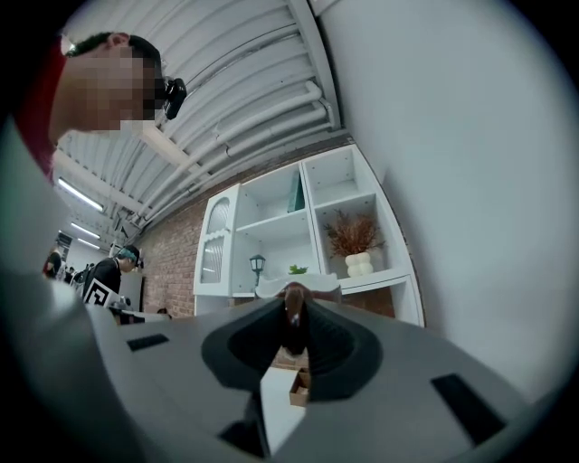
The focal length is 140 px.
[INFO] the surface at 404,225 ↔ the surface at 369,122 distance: 0.68 m
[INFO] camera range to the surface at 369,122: 0.67 m
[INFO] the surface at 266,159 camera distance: 1.40 m
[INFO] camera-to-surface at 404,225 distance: 0.63 m
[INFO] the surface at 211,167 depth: 1.31 m
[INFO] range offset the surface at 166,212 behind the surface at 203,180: 0.48 m
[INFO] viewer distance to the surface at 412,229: 0.56 m
